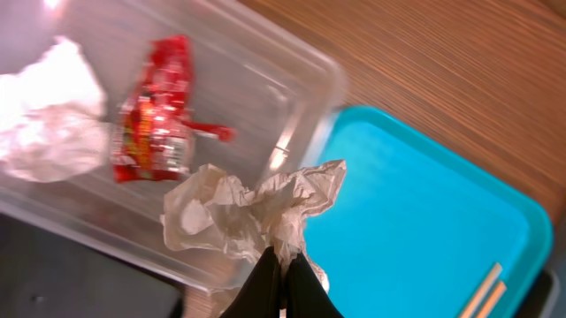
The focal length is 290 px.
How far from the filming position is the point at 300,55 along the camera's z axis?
292 millimetres

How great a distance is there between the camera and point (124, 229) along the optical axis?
0.287 m

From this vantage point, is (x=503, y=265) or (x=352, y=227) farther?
(x=503, y=265)

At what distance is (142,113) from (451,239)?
352mm

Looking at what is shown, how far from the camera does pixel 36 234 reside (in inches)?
10.95

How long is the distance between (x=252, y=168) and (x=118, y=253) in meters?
0.160

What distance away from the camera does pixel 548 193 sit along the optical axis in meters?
0.341

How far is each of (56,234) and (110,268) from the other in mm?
62

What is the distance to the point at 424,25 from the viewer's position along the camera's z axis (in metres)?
0.306

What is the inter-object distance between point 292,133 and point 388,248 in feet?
0.551

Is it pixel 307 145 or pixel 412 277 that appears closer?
pixel 307 145

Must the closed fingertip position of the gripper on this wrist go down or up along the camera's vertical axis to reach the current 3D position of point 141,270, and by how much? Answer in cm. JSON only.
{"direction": "down", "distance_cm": 8.1}

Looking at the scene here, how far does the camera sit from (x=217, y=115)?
28.7 cm

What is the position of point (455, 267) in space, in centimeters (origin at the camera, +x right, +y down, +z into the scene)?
(19.9, 12.5, 33.1)

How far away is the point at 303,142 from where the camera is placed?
29.8 cm

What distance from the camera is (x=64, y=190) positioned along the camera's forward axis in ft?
0.912

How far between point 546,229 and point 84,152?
0.480 metres

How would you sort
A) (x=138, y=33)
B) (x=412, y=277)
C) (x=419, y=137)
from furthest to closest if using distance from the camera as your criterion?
(x=412, y=277)
(x=419, y=137)
(x=138, y=33)

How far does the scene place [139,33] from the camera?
27.3 centimetres

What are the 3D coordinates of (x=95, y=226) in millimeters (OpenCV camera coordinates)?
(-188, 66, 283)

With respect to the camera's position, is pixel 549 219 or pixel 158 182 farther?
pixel 549 219

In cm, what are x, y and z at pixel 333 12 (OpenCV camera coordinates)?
(5.1, -15.1, 29.4)

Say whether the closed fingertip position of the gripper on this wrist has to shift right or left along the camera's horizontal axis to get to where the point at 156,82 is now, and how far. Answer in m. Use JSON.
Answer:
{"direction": "left", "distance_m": 0.111}

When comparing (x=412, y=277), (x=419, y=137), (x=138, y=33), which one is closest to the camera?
(x=138, y=33)

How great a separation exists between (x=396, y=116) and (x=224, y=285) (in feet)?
0.854

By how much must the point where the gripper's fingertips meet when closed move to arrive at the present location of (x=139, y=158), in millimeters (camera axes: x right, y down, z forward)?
(-130, -35, 163)

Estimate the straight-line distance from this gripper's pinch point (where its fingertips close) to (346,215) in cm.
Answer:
22.7
